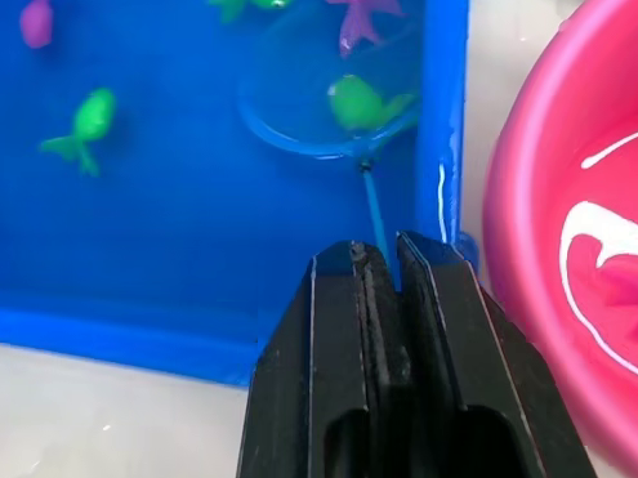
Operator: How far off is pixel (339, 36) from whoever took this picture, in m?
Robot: Around 0.184 m.
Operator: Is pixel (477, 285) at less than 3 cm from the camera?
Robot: no
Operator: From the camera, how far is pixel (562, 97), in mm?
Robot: About 99 mm from the camera.
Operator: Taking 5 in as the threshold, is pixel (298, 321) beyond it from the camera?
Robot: no
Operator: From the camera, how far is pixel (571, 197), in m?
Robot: Approximately 0.152 m.
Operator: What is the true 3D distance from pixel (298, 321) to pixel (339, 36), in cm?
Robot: Close to 14.5 cm.
